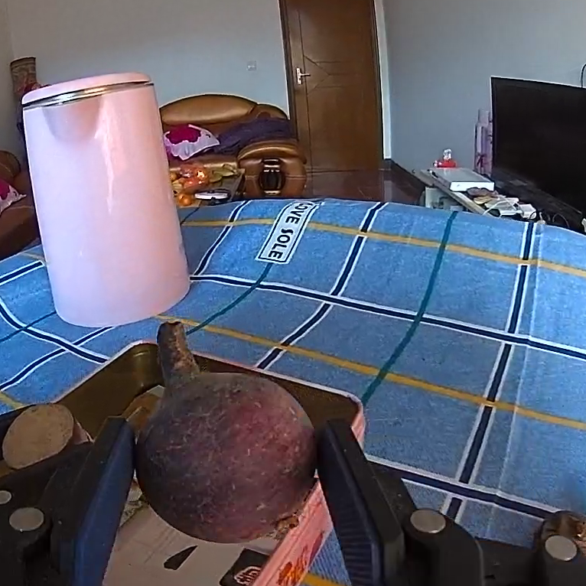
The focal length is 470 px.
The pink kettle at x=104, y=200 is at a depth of 37.4 centimetres.
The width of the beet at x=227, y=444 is 4.2 centimetres.
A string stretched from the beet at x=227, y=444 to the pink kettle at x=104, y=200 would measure 31.2 centimetres.
